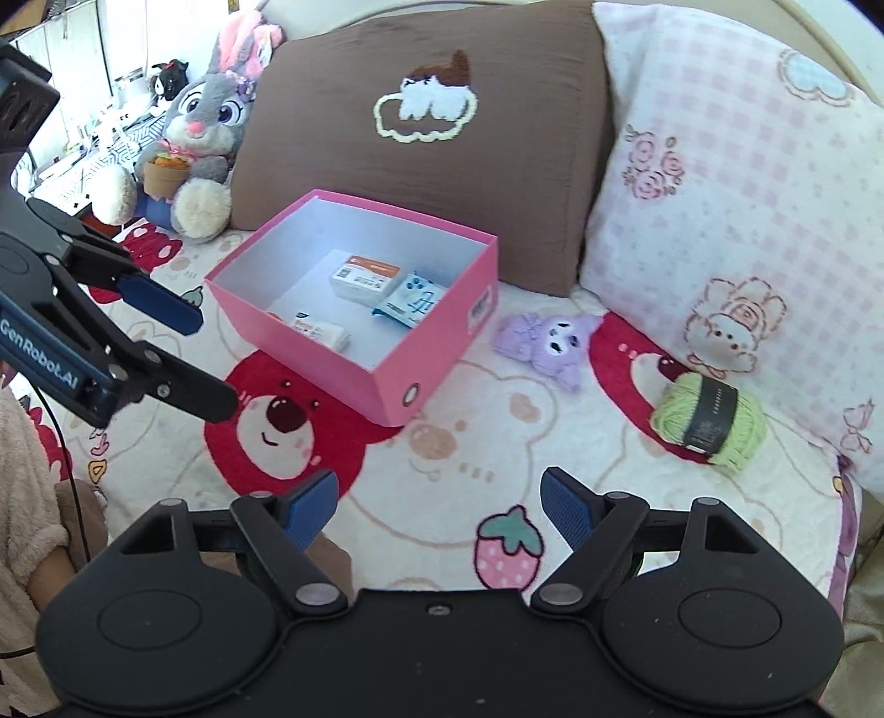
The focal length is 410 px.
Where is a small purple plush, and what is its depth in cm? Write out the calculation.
Pixel: (553, 345)
Edges: (498, 326), (587, 355)
Span in pixels = √((587 − 498)² + (355 − 326)²) = 94 px
Real span ≈ 10.1 cm
Depth = focal length × real span ÷ span in pixels = 410 × 10.1 ÷ 94 = 44.1 cm
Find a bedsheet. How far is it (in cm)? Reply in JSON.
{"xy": [440, 502], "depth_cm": 36.8}
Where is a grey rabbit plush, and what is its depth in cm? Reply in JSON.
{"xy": [179, 190], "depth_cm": 57.9}
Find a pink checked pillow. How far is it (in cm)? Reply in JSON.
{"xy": [735, 230], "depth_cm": 30.1}
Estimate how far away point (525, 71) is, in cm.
33.3
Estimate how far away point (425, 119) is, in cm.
41.6
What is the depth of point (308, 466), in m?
0.397
